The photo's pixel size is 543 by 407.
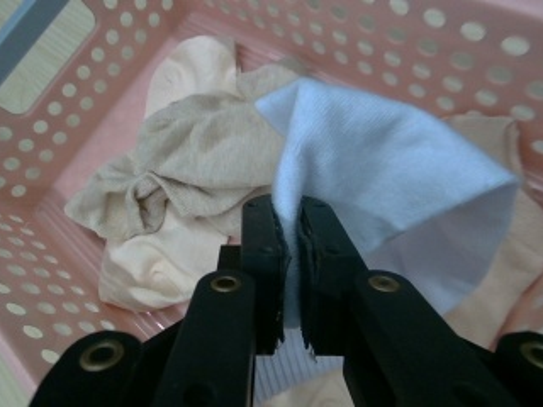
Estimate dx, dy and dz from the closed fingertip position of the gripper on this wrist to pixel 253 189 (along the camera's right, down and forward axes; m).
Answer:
(-0.012, -0.014, 0.082)

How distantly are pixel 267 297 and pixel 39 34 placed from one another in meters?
0.217

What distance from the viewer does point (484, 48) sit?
143 millimetres

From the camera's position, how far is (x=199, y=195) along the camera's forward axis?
7.83 inches

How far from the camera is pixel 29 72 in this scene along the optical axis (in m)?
0.307

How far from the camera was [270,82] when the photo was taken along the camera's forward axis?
211 mm

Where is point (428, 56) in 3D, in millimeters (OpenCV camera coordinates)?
(68, -64, 164)

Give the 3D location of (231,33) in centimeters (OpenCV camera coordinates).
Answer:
(-2.8, -11.8, 25.4)

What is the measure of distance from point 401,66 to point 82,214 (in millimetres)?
193

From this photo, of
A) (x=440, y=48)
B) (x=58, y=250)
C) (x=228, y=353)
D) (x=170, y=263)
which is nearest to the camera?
(x=228, y=353)

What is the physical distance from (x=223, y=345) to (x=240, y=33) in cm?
24.0

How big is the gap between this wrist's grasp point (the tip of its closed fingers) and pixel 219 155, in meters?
0.095

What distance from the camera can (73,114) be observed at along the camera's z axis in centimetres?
24.2

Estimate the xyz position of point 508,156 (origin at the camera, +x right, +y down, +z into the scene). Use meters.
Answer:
(0.103, -0.020, 0.166)

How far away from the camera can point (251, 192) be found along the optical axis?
0.197 m

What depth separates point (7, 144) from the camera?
0.219 m

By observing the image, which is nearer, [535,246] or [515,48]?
[515,48]

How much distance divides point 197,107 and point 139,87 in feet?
0.277

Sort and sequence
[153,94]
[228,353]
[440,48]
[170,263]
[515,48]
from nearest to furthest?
[228,353], [515,48], [440,48], [170,263], [153,94]

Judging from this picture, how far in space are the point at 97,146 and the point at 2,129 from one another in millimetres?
59

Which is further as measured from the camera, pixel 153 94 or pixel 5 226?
pixel 153 94

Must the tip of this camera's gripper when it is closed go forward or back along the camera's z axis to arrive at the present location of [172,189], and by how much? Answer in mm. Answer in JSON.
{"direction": "forward", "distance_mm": 87}

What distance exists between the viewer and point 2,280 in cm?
16.7

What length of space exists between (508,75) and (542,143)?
0.127 ft

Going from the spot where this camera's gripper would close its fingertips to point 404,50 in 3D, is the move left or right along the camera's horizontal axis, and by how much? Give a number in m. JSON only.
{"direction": "right", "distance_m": 0.058}

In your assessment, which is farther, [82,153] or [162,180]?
[82,153]

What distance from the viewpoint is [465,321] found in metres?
0.170
